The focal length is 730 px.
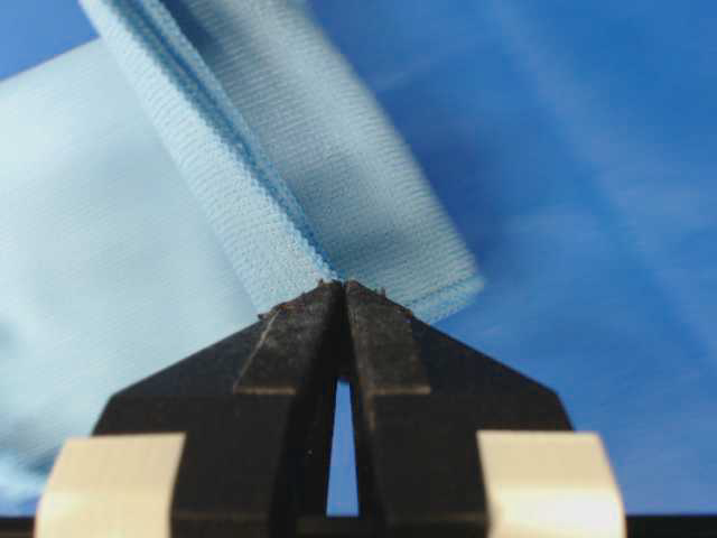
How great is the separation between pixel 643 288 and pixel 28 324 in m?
0.194

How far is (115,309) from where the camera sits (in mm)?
224

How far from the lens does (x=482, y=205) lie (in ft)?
0.780

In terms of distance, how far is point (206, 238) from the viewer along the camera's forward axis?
0.743 feet

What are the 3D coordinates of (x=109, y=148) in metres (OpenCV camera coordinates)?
(-0.077, -0.041, 0.230)

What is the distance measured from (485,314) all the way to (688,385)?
70 mm

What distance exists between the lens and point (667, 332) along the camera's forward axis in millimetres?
235

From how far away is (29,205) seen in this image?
0.227 metres

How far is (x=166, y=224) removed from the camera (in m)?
0.227

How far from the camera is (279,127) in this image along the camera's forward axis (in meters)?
0.214

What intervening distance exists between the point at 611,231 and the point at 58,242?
17.6cm

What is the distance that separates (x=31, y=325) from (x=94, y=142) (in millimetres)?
60

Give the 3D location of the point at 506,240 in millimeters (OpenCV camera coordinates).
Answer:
(50, -13, 237)

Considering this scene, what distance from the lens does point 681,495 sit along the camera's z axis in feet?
0.764

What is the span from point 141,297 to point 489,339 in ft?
0.361

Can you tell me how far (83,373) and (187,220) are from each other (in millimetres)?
56

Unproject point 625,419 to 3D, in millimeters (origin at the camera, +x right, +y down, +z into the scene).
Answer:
(88, 45, 235)

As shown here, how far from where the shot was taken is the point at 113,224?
0.227 meters
